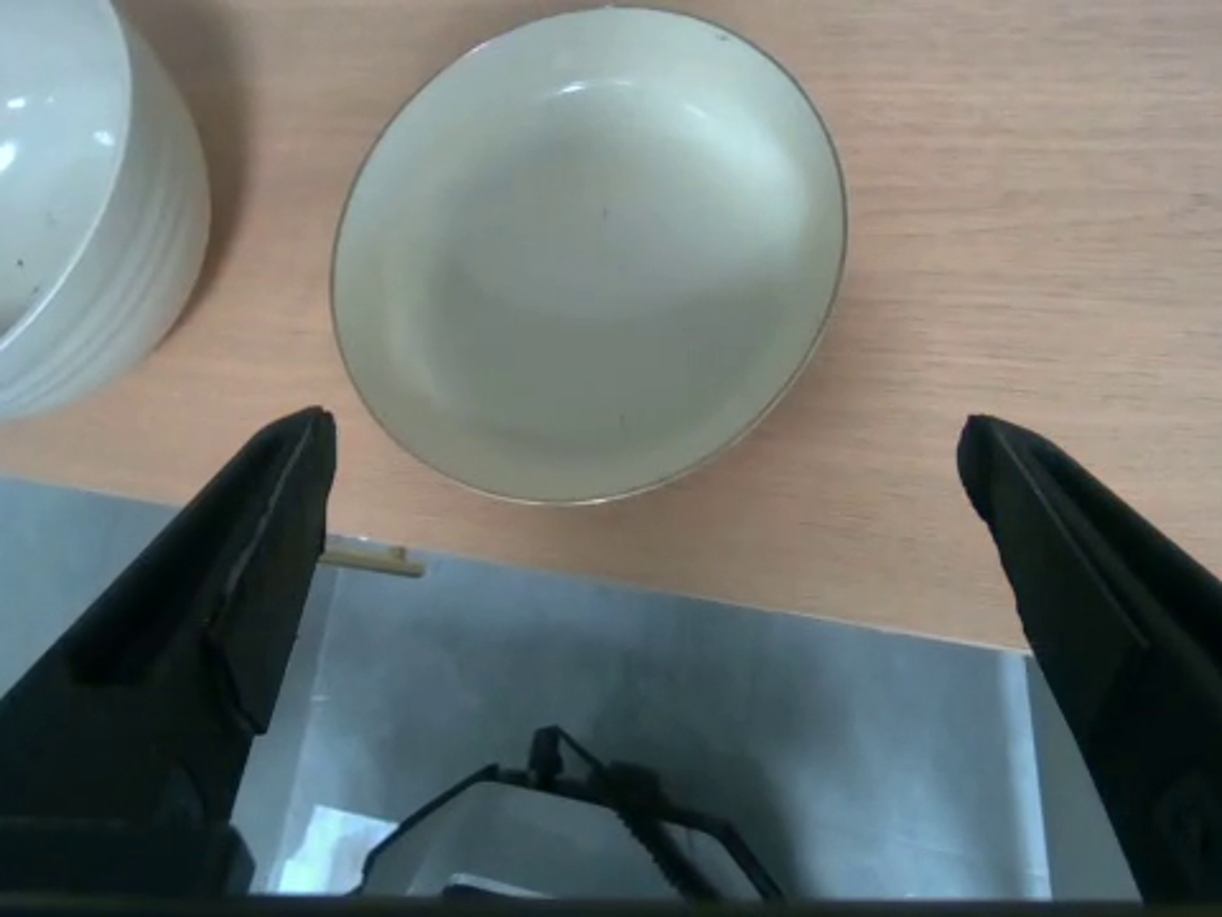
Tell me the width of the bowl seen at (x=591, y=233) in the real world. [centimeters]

Width-wise, the bowl seen at (x=591, y=233) comes in at 15.8 centimeters.

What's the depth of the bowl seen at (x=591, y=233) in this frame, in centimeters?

Seen from the camera, the bowl seen at (x=591, y=233) lies at a depth of 27.5 centimeters.

